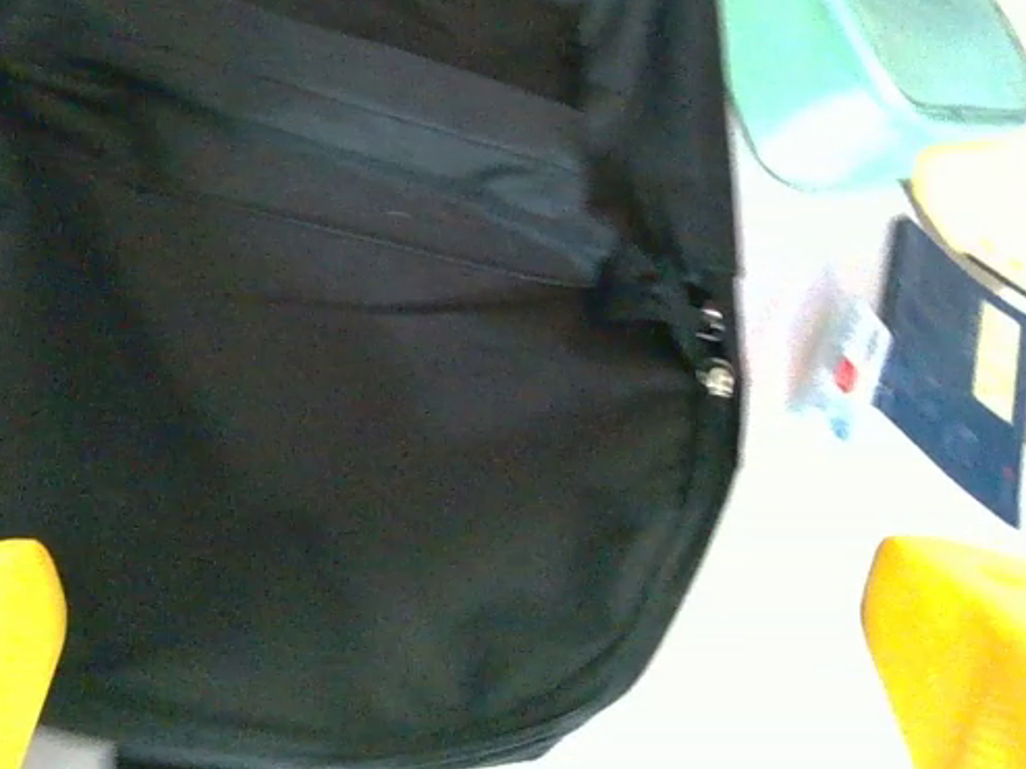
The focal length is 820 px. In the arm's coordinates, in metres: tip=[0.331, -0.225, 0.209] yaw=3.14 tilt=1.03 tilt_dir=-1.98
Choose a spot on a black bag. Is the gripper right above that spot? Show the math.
Black bag: at (295, 294)
Where the gripper would land: (151, 635)
Error right in the image ≈ 0.035 m
Error up in the image ≈ 0.106 m
Image right, in the arm's axes = (cos(yaw), sin(yaw)) = (cos(3.14), sin(3.14)) = (-1.000, 0.002)
Image up, in the arm's axes = (-sin(yaw), cos(yaw)) = (-0.002, -1.000)
Move = error right × image right + error up × image up = 0.035 × (-1.000, 0.002) + 0.106 × (-0.002, -1.000) = (-0.035, -0.106) m
Target = tip + move = (0.331, -0.225) + (-0.035, -0.106) = (0.296, -0.331) m
Distance to move = √((-0.035)² + (-0.106)²) = 0.112 m
Lined up (within 0.02 m)? 0.112 ≥ 0.02, so no
